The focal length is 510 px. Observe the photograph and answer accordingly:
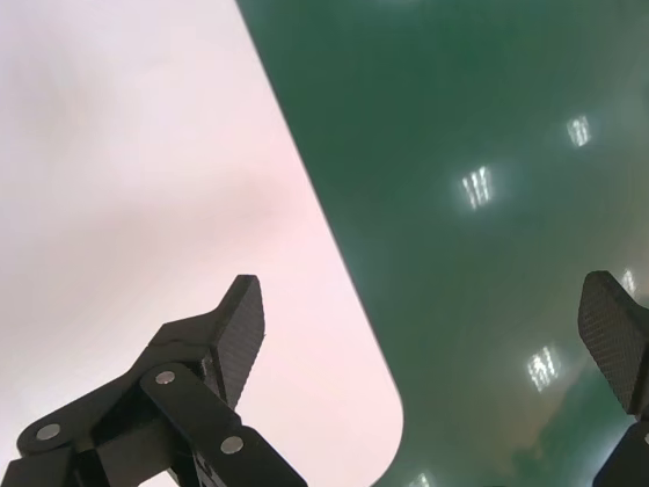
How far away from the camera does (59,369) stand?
0.30 m

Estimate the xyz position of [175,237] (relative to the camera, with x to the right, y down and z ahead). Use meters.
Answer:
(-0.095, -0.004, 0.344)

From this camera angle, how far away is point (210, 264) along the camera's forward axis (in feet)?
1.16

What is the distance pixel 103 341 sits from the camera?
31.4 cm

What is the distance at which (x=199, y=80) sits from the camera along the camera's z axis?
1.202ft

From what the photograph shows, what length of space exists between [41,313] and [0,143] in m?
0.10

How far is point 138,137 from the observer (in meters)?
0.34

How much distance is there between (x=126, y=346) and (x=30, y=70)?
16.8 cm

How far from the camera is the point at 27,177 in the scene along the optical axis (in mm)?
307

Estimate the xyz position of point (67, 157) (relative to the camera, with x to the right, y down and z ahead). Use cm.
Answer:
(-14.8, -5.0, 31.9)

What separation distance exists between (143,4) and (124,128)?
8.7 cm

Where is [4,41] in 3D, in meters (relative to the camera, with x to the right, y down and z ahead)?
(-0.176, -0.112, 0.311)

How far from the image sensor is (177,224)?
34.6cm

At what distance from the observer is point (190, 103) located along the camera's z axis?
0.36 m

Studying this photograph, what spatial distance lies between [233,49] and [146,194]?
0.13 m

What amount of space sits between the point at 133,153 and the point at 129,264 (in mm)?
70

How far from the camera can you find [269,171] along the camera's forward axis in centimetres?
38.7

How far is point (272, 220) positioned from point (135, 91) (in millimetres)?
121
